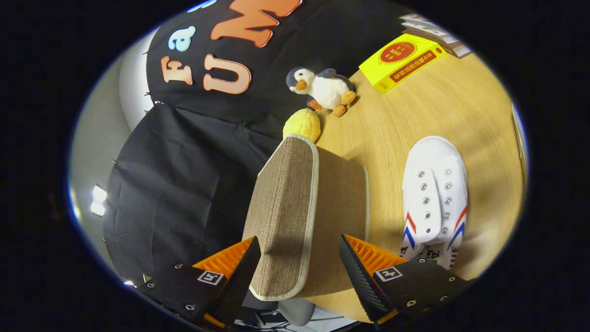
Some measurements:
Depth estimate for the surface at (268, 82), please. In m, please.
~0.688m.
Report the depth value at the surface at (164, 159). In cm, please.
~78.8cm.
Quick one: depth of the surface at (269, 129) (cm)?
~105.7cm.
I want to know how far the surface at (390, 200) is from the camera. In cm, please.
~21.5cm.
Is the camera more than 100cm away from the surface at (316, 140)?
No.
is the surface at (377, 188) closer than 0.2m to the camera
No.
